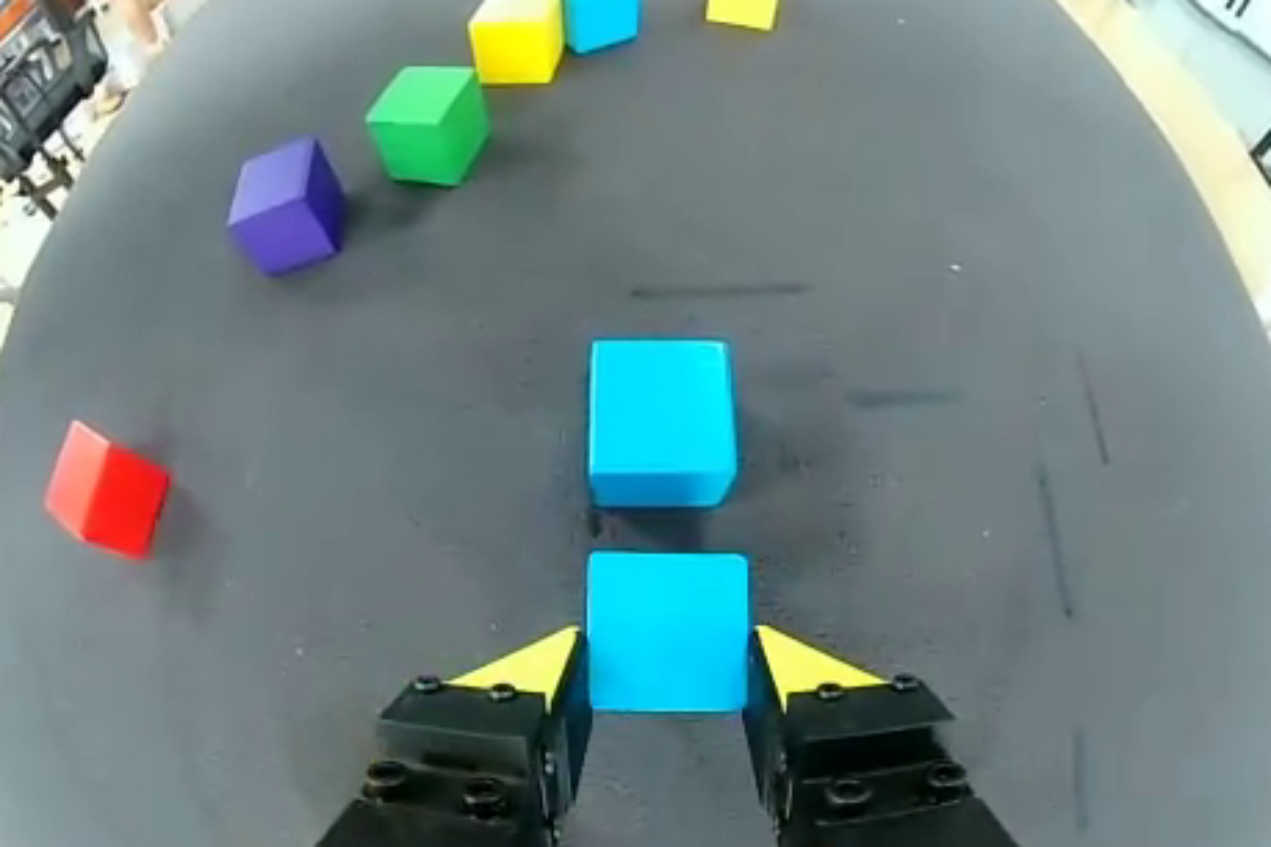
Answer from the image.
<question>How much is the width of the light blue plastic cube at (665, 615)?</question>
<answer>2.9 cm</answer>
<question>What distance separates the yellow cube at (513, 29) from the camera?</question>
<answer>17.4 cm</answer>
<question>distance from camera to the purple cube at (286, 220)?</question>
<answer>14.1 cm</answer>
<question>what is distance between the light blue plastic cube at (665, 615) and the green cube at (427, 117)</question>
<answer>15.7 cm</answer>
